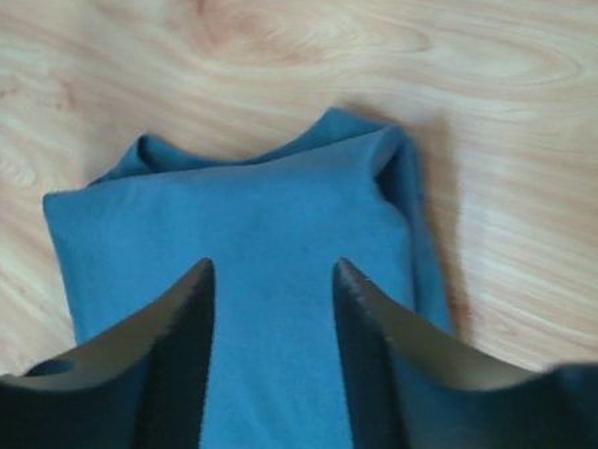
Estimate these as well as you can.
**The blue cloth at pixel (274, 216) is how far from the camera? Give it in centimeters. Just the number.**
25.7

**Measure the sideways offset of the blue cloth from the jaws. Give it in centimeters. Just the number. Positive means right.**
-0.1

